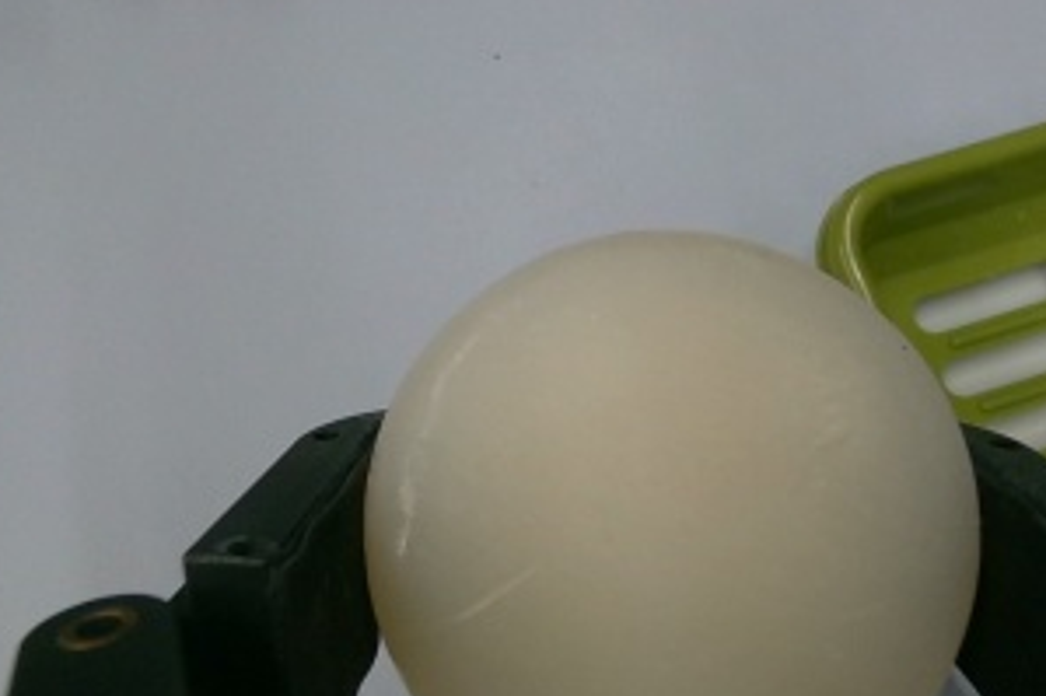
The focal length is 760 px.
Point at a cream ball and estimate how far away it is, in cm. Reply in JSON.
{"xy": [673, 515], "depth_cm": 7.3}
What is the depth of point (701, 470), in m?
0.07
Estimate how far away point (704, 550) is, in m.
0.07
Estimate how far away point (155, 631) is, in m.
0.06
